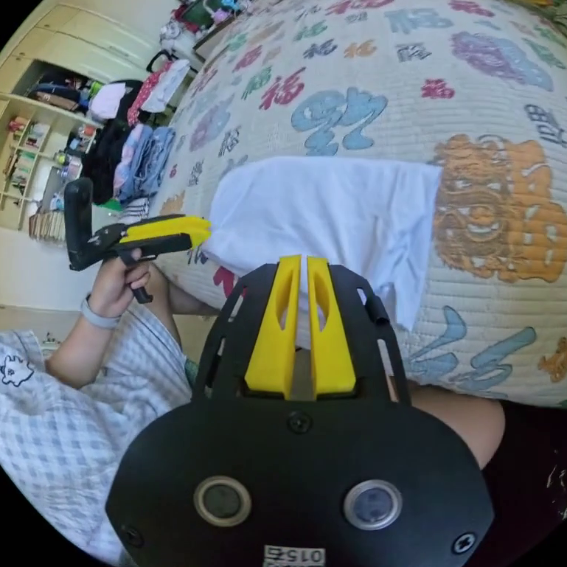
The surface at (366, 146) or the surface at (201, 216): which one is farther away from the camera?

The surface at (201, 216).

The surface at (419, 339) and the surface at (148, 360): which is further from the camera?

The surface at (148, 360).

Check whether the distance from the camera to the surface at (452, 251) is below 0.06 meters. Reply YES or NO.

NO.

